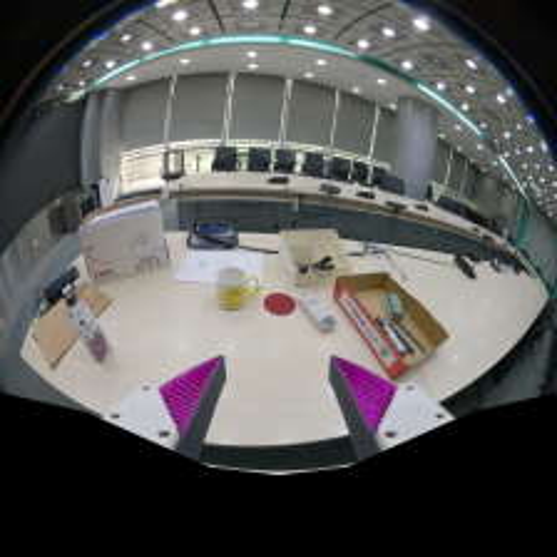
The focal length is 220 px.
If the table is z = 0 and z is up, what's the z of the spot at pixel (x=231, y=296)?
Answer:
around 2.0 in
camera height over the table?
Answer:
around 16.5 in
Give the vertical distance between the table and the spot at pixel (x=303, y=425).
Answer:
around 0.0 in
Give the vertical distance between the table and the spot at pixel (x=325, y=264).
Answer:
around 3.5 in
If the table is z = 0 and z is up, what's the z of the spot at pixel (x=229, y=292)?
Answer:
around 2.5 in
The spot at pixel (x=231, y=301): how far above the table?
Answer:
around 1.4 in
